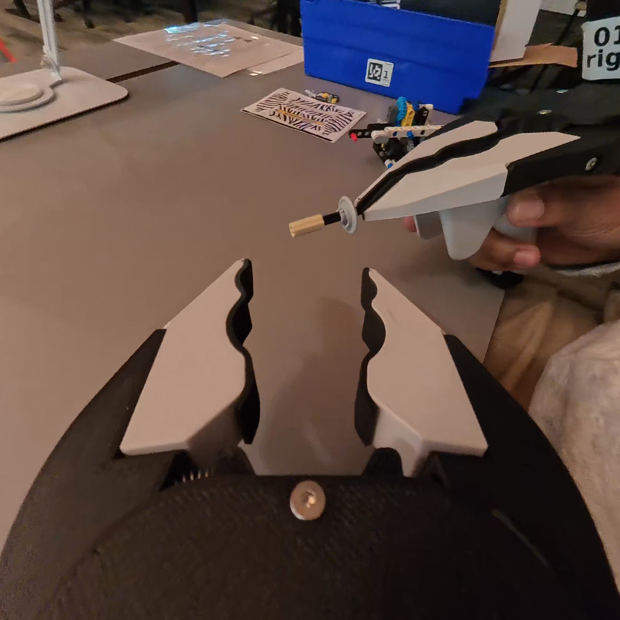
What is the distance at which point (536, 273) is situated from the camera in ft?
0.851

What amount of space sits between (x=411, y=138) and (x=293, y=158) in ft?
0.447

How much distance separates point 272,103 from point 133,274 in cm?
34.1

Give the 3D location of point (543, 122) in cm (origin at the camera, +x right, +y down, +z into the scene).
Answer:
(12.5, -10.1, 15.4)

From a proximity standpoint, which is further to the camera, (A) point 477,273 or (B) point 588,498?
(A) point 477,273

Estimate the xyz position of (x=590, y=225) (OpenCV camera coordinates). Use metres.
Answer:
(0.160, -0.049, 0.167)

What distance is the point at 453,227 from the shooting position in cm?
15.9

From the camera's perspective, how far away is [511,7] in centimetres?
36.1

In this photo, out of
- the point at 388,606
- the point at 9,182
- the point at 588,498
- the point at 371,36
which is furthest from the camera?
the point at 371,36

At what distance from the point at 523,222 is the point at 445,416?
142mm

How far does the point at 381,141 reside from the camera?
0.997 feet

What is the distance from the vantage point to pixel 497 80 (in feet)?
1.458

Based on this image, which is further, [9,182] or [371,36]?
[371,36]

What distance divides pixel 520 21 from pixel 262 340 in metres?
0.530

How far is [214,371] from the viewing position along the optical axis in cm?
8.0

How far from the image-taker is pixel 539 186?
155 millimetres

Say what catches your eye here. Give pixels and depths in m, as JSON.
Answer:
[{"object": "grey table", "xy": [130, 209], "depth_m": 0.270}, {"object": "blue bin", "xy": [392, 47], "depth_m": 0.404}, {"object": "striped sticker sheet", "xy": [304, 118], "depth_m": 0.397}, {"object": "black axle", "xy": [331, 218], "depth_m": 0.145}, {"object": "tan sleeve", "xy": [305, 225], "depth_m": 0.141}, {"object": "partly built lego model", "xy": [400, 128], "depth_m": 0.312}]

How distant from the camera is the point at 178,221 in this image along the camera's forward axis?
265 millimetres
